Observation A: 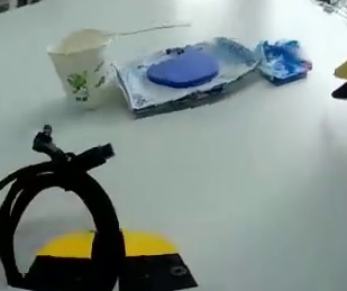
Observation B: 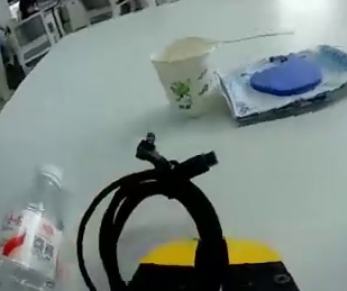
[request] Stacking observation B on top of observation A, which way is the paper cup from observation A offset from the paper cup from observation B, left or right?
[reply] Left
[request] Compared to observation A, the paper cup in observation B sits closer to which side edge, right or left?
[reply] Right
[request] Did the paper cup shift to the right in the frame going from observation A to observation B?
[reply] Yes
